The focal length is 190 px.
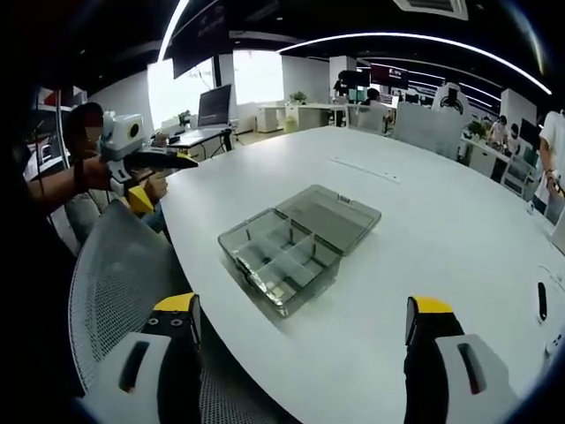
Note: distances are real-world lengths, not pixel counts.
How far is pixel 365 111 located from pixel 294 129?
256.8cm

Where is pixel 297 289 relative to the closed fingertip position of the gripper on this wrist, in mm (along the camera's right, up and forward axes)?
(-10, -52, 124)

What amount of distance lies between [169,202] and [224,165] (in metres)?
0.29

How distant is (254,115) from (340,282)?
17.135ft

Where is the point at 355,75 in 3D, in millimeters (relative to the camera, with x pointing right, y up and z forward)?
(1288, 3049, 3085)

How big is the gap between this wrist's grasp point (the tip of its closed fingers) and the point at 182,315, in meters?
0.09

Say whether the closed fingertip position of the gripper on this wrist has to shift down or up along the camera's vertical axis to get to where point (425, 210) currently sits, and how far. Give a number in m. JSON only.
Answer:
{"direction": "up", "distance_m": 0.065}

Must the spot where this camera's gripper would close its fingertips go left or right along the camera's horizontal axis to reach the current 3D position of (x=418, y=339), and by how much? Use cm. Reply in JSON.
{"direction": "right", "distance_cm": 4.2}

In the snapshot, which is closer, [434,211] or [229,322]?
[229,322]

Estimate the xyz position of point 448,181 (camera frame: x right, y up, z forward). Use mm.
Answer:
(574, 125, 524)

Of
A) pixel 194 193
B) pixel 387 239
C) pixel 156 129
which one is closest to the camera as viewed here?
pixel 387 239

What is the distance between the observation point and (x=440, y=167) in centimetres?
64.1

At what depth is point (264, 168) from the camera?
627 mm

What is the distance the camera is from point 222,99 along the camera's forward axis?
0.79 metres

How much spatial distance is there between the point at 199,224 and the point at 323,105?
4.23 m

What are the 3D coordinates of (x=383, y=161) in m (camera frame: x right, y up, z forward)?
(0.344, 0.211, 0.658)

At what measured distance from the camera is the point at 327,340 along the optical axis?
187mm

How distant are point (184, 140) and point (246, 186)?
0.65m

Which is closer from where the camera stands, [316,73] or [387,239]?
[387,239]

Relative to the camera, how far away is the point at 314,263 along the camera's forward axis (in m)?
0.29

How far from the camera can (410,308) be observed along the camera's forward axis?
0.273 feet

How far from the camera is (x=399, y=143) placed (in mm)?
922

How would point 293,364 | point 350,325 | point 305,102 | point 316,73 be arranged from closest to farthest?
1. point 293,364
2. point 350,325
3. point 305,102
4. point 316,73

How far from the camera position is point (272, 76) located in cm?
420.6

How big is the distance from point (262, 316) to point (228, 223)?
229 mm

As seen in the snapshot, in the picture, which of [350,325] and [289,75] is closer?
[350,325]

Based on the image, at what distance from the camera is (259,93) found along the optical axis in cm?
426.0
